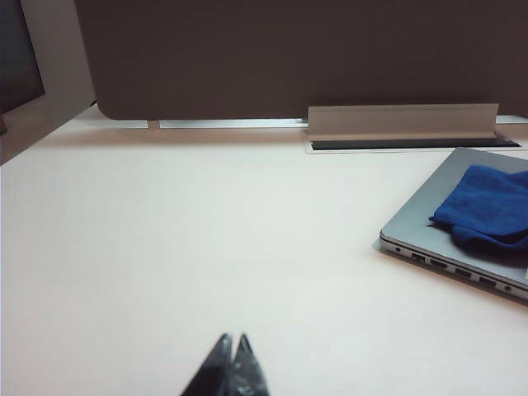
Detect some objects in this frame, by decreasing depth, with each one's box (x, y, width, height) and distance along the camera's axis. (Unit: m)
blue cloth: [430, 165, 98, 86], 0.407 m
silver laptop: [380, 148, 148, 152], 0.392 m

